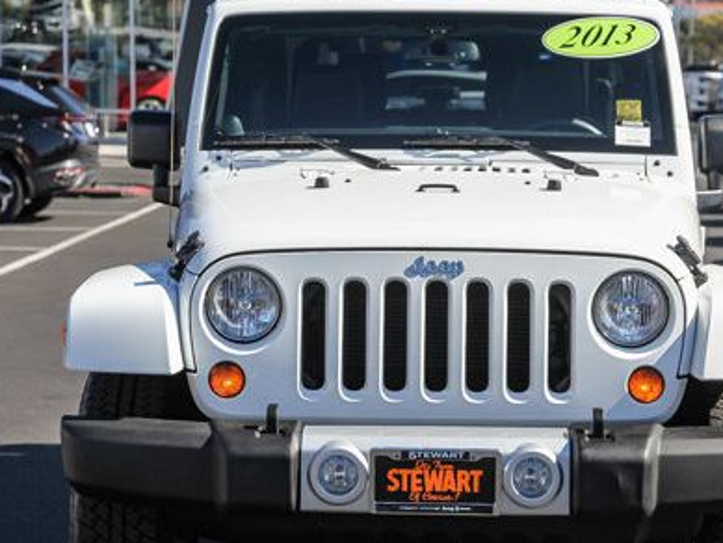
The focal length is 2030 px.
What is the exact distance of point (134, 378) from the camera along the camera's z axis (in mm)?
5783

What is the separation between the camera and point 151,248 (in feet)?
63.2

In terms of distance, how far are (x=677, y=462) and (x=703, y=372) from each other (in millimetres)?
301

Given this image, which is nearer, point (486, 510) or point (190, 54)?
point (486, 510)

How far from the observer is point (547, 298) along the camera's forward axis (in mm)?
5491

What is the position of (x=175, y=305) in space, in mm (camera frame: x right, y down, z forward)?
(-518, 96, 5667)

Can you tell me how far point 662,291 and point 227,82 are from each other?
217 cm

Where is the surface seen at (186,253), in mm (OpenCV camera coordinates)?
(-505, -51, 5881)

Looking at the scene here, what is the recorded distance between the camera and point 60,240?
2003 centimetres

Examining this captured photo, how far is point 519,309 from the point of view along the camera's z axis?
554 centimetres

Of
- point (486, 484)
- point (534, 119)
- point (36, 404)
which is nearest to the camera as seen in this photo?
point (486, 484)

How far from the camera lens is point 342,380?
5536mm

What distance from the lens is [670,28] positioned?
726 cm

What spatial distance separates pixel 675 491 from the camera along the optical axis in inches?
209

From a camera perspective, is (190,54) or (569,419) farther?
(190,54)

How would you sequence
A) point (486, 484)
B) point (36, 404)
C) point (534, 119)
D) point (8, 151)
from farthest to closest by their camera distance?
point (8, 151)
point (36, 404)
point (534, 119)
point (486, 484)

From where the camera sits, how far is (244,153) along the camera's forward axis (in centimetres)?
689

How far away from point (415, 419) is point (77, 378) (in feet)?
20.2

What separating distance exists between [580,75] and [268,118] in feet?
3.59

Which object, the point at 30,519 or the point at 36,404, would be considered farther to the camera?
the point at 36,404

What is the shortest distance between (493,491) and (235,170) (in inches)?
73.1

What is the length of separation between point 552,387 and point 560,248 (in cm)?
39

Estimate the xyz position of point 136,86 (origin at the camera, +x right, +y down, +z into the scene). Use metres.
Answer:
(-4.18, -3.43, 37.90)
